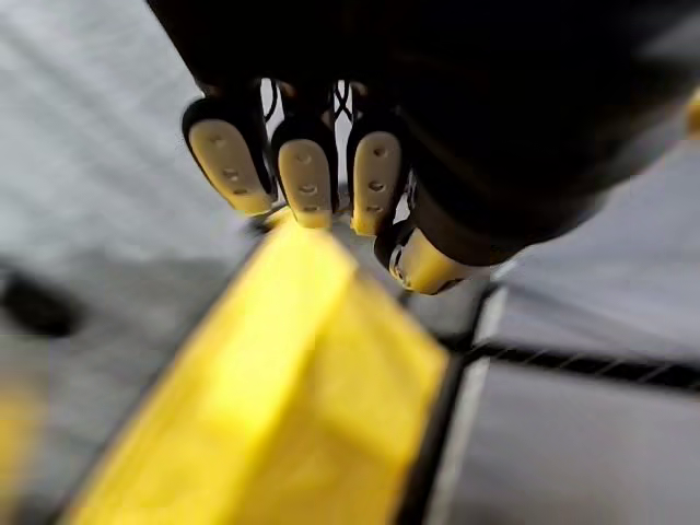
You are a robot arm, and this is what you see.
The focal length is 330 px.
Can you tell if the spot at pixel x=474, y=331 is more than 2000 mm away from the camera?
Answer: no
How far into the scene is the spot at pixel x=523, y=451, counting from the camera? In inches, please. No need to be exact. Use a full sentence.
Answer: The spot at pixel x=523, y=451 has a depth from the camera of 31 in.
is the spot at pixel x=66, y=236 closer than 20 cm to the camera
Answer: no
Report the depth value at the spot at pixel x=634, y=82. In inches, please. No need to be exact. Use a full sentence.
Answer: The spot at pixel x=634, y=82 has a depth from the camera of 2 in.
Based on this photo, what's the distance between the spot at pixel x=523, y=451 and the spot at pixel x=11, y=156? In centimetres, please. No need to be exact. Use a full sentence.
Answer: From the spot at pixel x=523, y=451 to the spot at pixel x=11, y=156 it is 108 cm.
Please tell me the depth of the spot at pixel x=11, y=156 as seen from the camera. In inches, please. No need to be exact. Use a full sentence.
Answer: The distance from the camera to the spot at pixel x=11, y=156 is 16 in.
